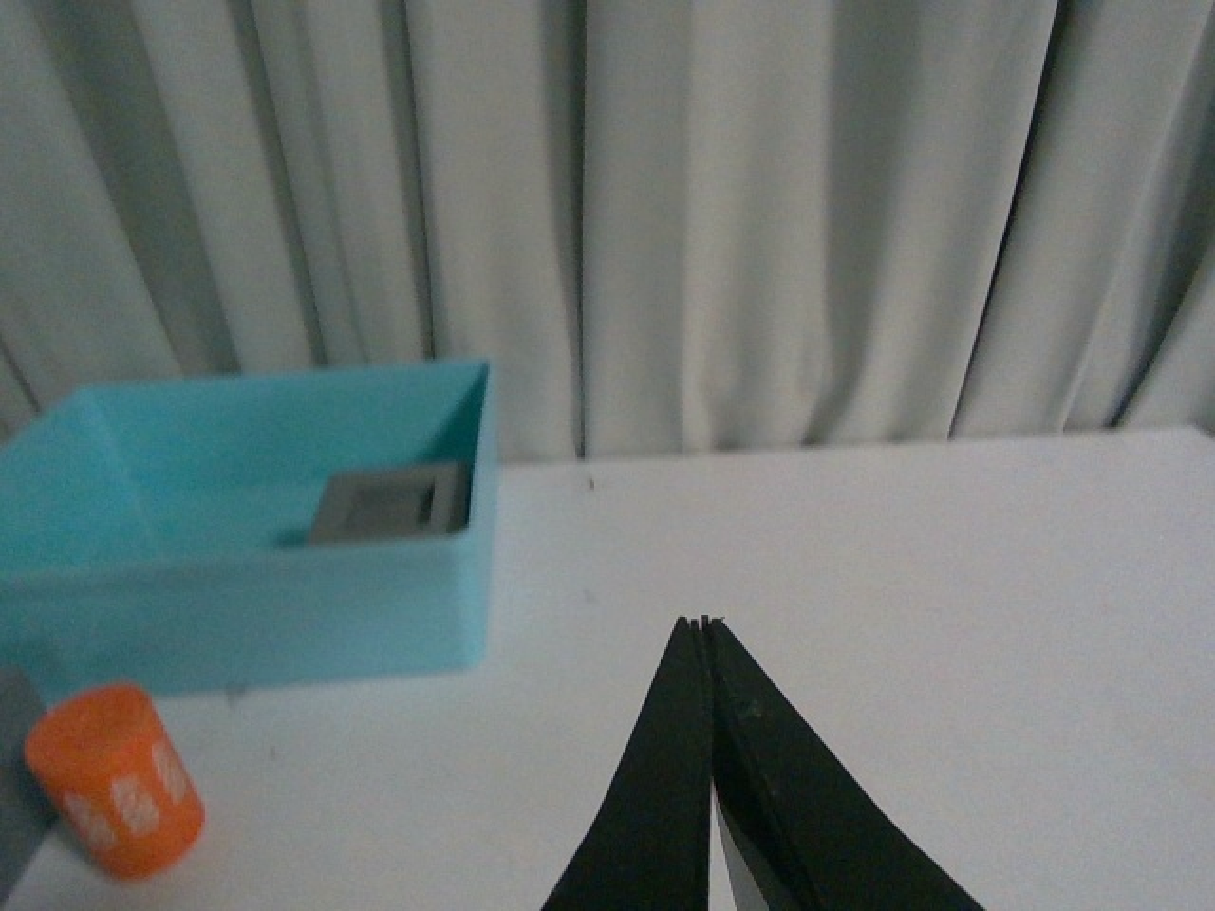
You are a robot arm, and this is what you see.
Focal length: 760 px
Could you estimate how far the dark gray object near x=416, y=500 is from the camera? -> Approx. 47 cm.
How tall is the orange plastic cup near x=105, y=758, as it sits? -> Approx. 8 cm.
